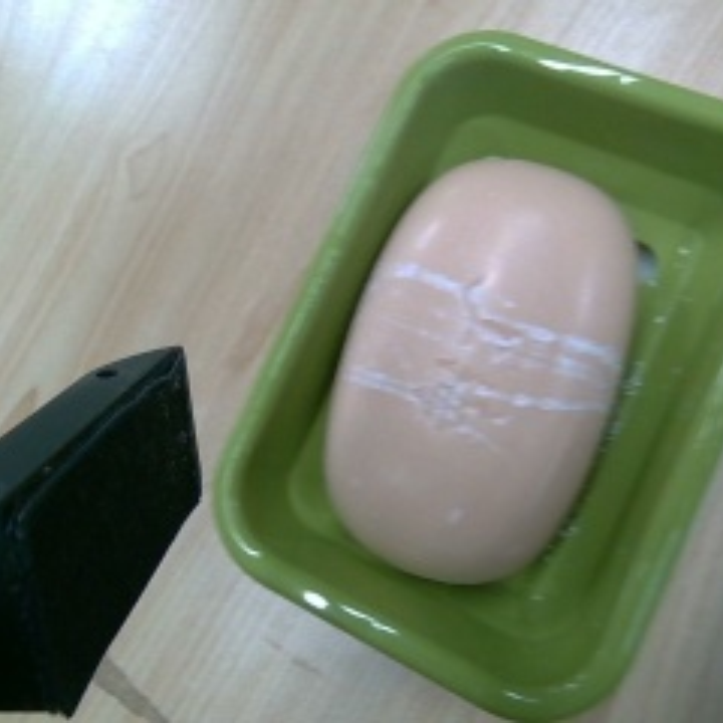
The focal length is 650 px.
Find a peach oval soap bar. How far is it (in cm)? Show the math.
Pixel: (477, 381)
Edge pixels: (414, 569), (547, 169)
Size in pixels = sqrt((547 - 414)**2 + (569 - 169)**2) = 422 px
True size ~ 9.1 cm
Depth = focal length * true size / size in pixels = 650 * 9.1 / 422 = 14.0 cm
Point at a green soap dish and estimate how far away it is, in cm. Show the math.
Pixel: (525, 640)
Edge pixels: (386, 652), (640, 76)
Size in pixels = sqrt((640 - 386)**2 + (652 - 76)**2) = 630 px
True size ~ 13.3 cm
Depth = focal length * true size / size in pixels = 650 * 13.3 / 630 = 13.7 cm
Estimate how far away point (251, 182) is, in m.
0.192
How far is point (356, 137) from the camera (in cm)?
18.7
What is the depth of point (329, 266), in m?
0.143
